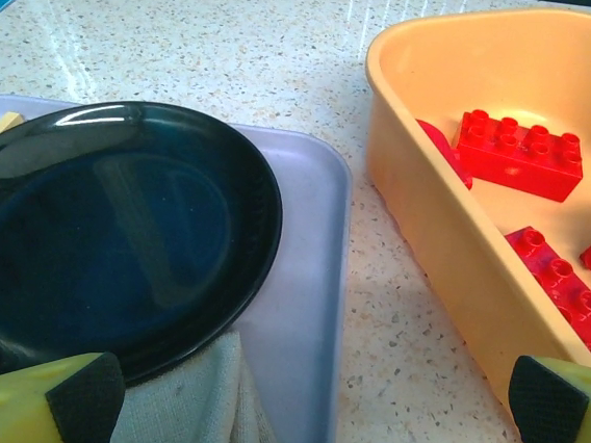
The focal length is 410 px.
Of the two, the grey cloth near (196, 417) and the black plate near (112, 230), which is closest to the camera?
The grey cloth

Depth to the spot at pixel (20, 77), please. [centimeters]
26.6 cm

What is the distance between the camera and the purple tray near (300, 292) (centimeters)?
17.4 cm

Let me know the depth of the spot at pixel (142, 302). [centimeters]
15.7 cm

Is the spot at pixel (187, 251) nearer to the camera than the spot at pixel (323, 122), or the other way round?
The spot at pixel (187, 251)

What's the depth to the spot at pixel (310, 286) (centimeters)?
17.6 cm

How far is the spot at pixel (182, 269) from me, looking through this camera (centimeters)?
16.6 cm

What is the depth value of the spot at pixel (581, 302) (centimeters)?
14.8 cm

